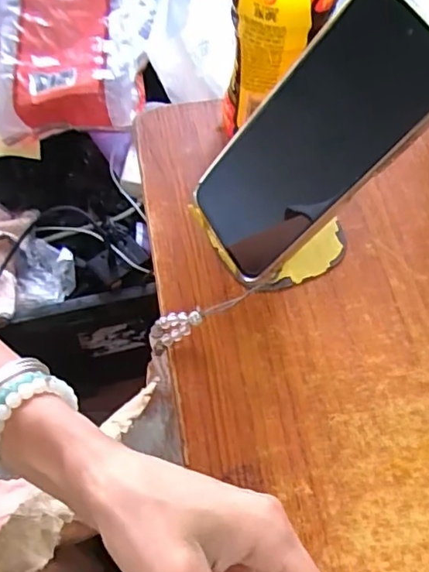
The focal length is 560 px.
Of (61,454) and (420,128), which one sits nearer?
(61,454)

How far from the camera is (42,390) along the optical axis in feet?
0.94

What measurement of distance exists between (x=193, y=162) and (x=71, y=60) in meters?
0.44

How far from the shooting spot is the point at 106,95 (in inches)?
28.74

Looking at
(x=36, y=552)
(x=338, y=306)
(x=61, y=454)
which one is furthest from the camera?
(x=338, y=306)

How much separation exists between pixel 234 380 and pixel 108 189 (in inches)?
21.92

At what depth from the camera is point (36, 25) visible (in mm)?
798

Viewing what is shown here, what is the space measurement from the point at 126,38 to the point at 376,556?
0.71m

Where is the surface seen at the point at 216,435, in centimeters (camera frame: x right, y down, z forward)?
(0.1, 8.9, 33.1)

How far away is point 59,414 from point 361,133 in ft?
0.83

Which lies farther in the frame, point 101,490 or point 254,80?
point 254,80

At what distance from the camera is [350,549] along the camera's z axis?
301 millimetres

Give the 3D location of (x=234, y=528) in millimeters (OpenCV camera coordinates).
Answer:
(8, 93, 213)

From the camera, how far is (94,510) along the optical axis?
0.23 m

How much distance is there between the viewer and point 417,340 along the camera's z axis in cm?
36.5

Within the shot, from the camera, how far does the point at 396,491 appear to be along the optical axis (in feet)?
1.04

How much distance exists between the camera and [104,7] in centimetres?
80.5

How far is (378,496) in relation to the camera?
0.32 m

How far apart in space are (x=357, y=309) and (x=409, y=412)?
0.07m

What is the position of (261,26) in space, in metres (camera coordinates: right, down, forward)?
(0.029, -0.161, 0.350)

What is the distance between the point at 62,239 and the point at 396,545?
0.60m

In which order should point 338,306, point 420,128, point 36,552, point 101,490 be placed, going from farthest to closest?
point 338,306 > point 36,552 > point 420,128 > point 101,490
